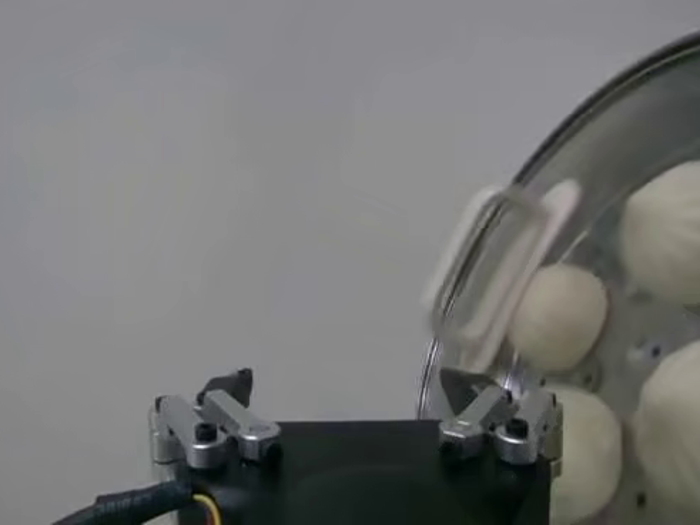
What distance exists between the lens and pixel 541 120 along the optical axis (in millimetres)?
555

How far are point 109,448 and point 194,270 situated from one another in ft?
0.87

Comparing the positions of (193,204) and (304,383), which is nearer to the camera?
(193,204)

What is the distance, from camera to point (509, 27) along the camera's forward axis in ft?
1.76

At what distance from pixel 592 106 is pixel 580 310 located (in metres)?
0.13

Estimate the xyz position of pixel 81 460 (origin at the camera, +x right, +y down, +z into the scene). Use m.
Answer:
(-0.350, 0.257, 0.584)

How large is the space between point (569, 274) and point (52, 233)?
0.54 metres

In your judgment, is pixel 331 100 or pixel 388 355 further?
pixel 388 355

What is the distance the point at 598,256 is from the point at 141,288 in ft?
1.57

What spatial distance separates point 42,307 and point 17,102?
0.784 feet

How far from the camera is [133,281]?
1.805 ft

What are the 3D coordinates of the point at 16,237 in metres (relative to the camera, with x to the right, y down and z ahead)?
(-0.394, -0.029, 0.526)

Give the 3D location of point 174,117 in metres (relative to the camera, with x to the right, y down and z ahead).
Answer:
(-0.201, -0.165, 0.523)

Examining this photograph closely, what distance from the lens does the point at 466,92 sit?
545 millimetres

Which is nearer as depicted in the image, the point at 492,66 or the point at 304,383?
the point at 492,66

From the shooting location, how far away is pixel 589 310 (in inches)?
12.65

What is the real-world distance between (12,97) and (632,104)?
0.59 metres

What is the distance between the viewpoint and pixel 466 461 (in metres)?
0.15

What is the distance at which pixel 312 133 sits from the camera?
539 millimetres

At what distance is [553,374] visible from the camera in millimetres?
331

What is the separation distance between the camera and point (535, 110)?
55.3 cm
